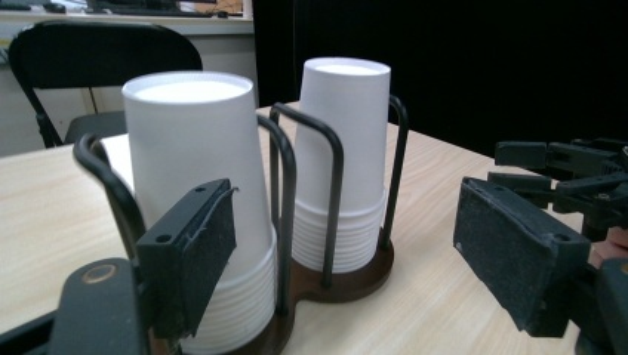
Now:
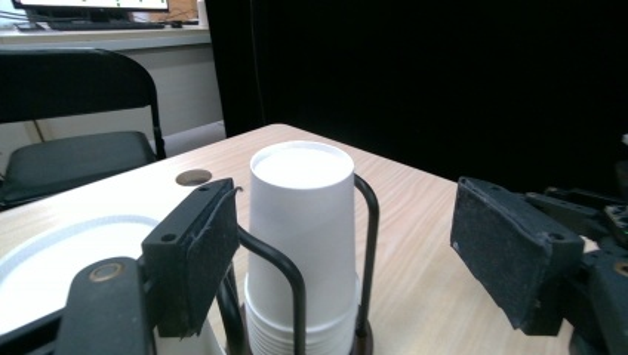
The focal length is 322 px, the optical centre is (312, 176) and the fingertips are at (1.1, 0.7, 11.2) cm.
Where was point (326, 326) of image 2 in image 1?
[358, 213]
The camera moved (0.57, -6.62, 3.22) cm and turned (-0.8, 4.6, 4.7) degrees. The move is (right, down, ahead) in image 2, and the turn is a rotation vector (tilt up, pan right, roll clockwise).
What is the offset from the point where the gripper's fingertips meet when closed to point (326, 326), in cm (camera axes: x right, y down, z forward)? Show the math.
Match in image 1: (358, 213)
Lens distortion: small
With the camera's turn undone = (358, 213) rotated by (0.8, -4.6, -4.7) degrees = (335, 205)
Disparity in y = 205 - 326 = -121 px
Pixels from centre = 205 - 176 = 29 px
Depth = (focal length × move down - pixels from centre × move ahead) / disparity = (322 × (-6.62) - 29 × 3.22) / (-121) = (-2131.64 - 93.38) / (-121) = -2225.02 / (-121) = 18.4 cm
Right of the camera = (x - centre x) × depth / focal length = (326 - 312) × 18.4 / 322 = 0.8 cm
Down from the camera = (y - centre y) × depth / focal length = (326 - 176) × 18.4 / 322 = 8.6 cm
Offset = (right, down, depth) - fingertips = (0.8, 8.6, 18.4) - (1.1, 0.7, 11.2) = (-0.3, 7.9, 7.2) cm
If I closed now, would that point be between the fingertips? no
